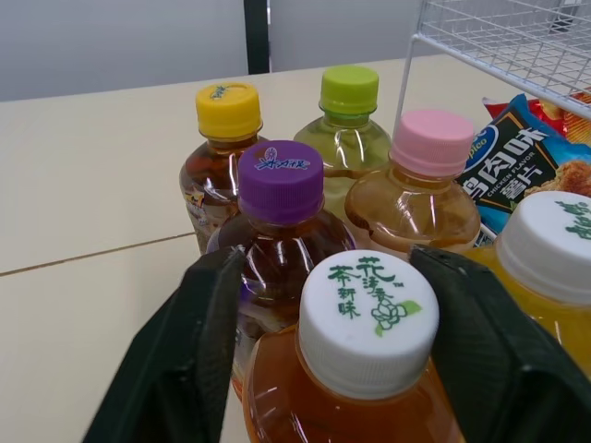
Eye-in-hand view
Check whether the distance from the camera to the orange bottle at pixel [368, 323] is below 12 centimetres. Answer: Yes.
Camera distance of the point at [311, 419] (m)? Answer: 0.088 metres.
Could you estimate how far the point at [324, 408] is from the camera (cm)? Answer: 8.7 centimetres.
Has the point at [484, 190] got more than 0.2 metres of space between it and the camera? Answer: Yes.
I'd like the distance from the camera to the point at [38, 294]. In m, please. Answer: 0.268 metres.
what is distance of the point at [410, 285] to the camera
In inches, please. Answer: 3.1 inches.
